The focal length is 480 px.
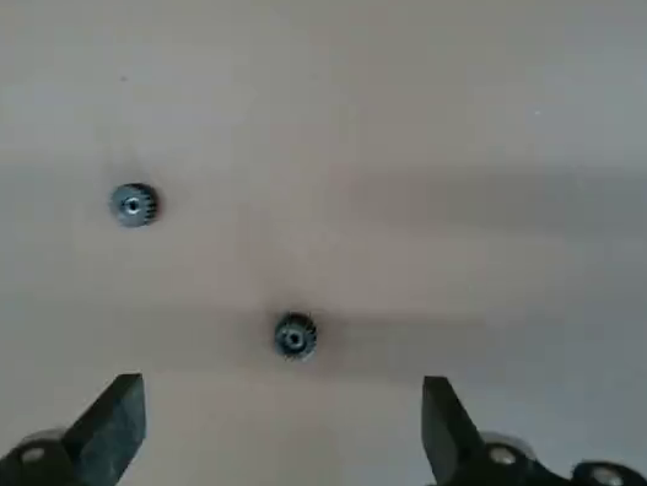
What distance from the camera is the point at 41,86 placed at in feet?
0.757

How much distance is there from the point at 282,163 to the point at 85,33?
0.379 ft

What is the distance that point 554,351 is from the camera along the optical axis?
242 millimetres

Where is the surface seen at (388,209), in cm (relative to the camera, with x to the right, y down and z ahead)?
(3.1, -1.7, 23.3)

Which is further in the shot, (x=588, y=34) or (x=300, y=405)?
(x=300, y=405)

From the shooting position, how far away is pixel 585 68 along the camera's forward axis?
21.5cm

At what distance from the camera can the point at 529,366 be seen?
0.244 m

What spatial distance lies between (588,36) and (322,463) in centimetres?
24.9

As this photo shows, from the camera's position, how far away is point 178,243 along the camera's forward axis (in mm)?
242

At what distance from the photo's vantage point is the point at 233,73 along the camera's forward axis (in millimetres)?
224

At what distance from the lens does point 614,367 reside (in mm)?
242

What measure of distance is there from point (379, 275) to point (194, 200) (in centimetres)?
10.0

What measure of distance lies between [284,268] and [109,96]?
12.2cm

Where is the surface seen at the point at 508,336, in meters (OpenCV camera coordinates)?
(0.093, 0.047, 0.242)

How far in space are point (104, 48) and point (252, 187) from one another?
9.9 centimetres

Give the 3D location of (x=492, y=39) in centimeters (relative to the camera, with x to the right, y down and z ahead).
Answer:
(7.7, -9.3, 21.5)

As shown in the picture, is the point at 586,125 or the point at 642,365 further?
the point at 642,365

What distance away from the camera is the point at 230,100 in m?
0.227

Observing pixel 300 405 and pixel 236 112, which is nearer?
pixel 236 112

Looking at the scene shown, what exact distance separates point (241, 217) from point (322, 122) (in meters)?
0.062

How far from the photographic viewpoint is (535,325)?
0.787 feet
